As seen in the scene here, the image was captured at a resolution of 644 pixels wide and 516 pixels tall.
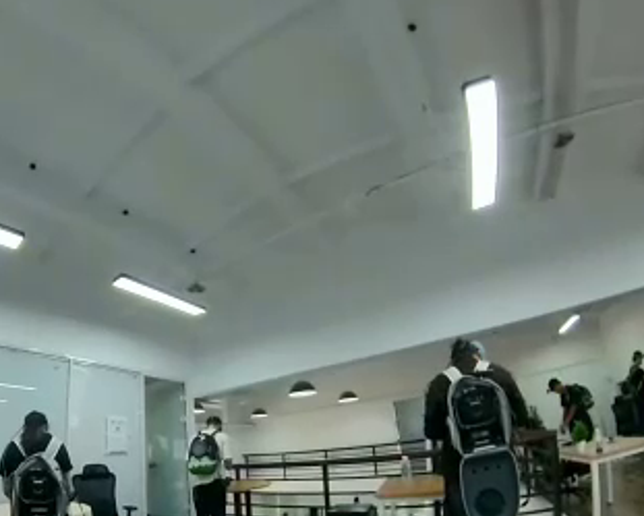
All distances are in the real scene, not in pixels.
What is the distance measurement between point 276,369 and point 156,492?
7.542 feet

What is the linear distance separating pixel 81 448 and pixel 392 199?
430.5cm

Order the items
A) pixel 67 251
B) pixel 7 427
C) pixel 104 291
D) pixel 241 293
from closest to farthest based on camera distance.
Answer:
pixel 7 427, pixel 67 251, pixel 104 291, pixel 241 293

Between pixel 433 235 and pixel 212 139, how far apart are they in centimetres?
263.6

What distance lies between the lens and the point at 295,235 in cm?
384.2

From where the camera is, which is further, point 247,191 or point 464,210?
point 464,210

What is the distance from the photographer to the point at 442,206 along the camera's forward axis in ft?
12.551

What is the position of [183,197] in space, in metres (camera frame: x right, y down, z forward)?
(-1.302, -0.657, 2.985)

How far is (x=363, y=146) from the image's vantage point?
308.7cm

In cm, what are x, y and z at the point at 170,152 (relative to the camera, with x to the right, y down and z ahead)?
(-121.1, -98.7, 257.9)

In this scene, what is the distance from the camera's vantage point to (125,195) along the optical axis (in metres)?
2.699

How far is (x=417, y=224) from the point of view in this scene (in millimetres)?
4081

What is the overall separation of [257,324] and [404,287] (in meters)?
1.937

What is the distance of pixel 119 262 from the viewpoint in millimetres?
3224

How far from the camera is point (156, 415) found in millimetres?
3336

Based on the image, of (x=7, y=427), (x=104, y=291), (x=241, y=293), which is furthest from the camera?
(x=241, y=293)

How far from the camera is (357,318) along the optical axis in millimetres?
3838

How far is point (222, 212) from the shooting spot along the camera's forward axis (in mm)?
3287

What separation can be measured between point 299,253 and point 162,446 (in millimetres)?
3142

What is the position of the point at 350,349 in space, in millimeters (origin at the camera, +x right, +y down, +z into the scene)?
(370, 1026, 3686)

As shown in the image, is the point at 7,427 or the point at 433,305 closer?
the point at 7,427

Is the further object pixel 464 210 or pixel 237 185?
pixel 464 210

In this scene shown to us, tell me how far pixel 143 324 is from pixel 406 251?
3.497 meters
